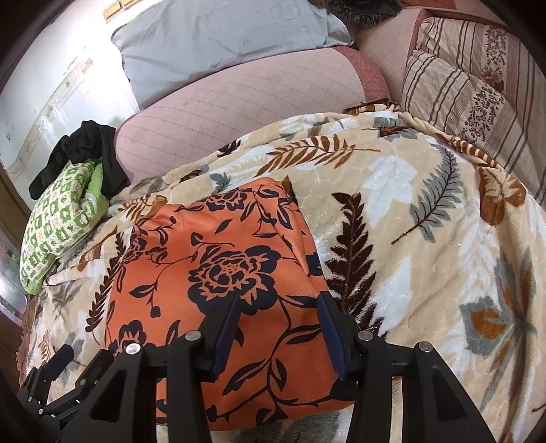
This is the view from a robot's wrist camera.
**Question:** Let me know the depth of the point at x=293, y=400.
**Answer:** roughly 90 mm

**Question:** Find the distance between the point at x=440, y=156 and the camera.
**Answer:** roughly 258 mm

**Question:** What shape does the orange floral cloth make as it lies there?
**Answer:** It forms a rough rectangle with uneven edges.

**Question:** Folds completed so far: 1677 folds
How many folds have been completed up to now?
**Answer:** So far, 1677 folds have been completed.

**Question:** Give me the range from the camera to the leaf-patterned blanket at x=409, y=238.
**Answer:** roughly 190 mm

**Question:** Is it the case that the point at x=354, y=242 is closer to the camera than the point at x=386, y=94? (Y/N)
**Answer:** Y

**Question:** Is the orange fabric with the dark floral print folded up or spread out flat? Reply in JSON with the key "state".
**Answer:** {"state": "folded"}

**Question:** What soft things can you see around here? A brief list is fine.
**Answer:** Cushions, a patterned throw, floral cloth, dark fabric

